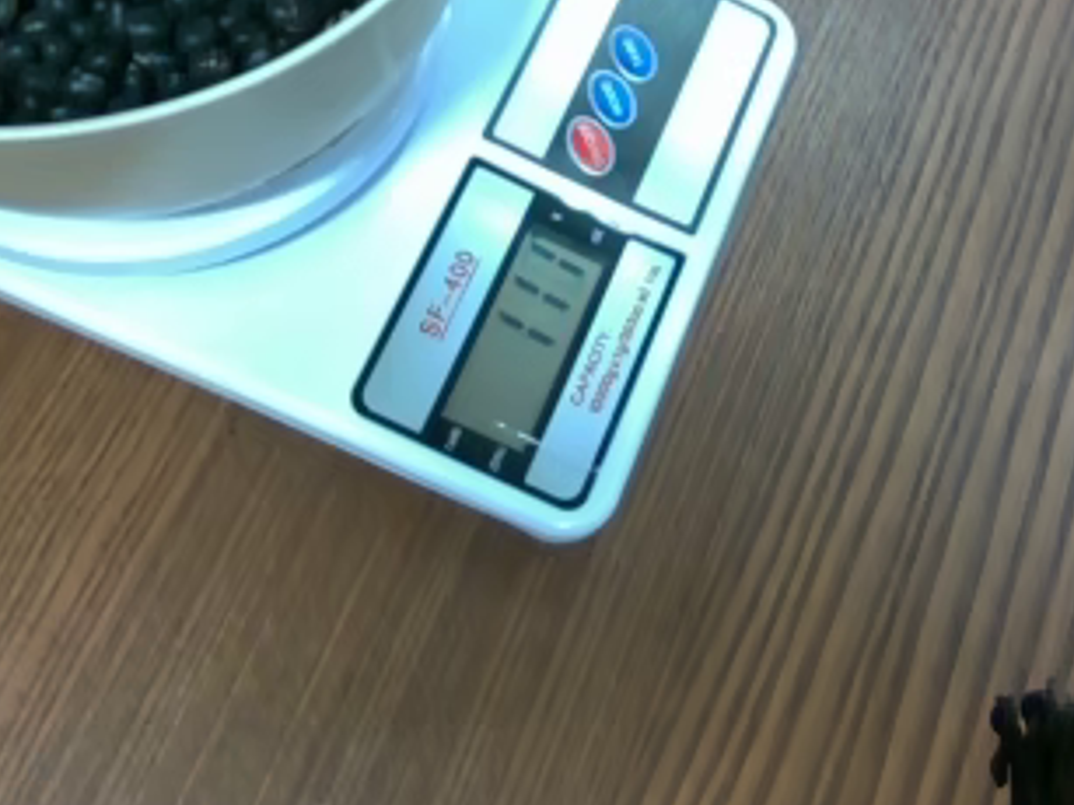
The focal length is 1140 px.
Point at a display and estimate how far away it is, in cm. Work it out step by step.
Position in the image: (554, 274)
Opposite edges: (484, 434), (570, 242)
Size in the image = sqrt((570 - 484)^2 + (434 - 242)^2) = 210 px
True size: about 5.0 cm
Depth = focal length * true size / size in the image = 1140 * 5.0 / 210 = 27.1 cm
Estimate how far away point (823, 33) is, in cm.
31.2
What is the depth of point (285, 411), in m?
0.249
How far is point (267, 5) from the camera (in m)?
0.239
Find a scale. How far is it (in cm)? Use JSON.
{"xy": [428, 299], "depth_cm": 25.7}
